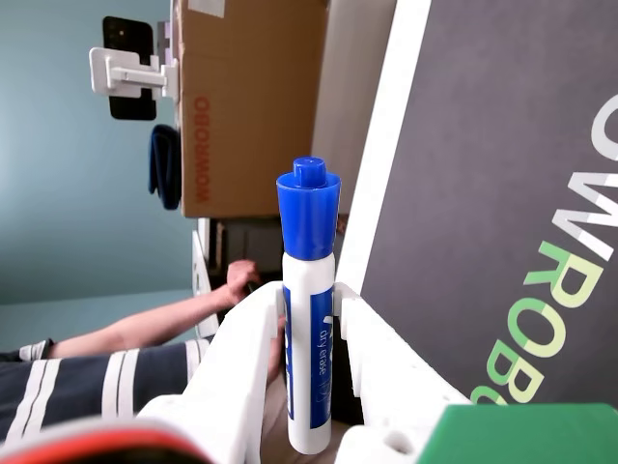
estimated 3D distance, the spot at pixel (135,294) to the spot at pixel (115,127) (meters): 1.5
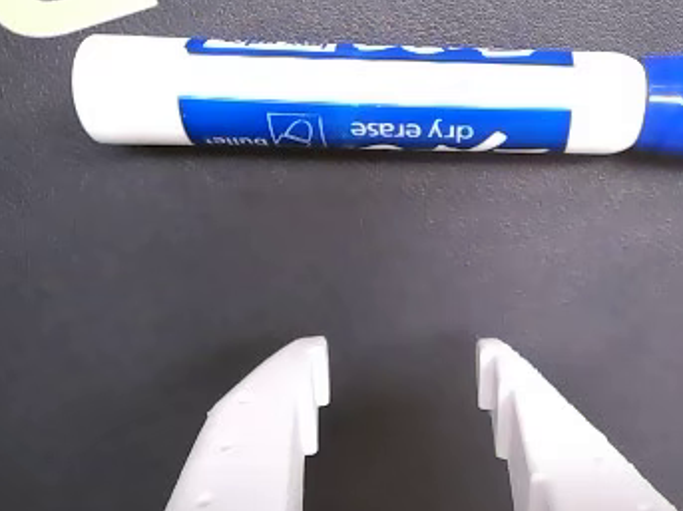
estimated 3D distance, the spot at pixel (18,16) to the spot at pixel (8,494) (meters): 0.1
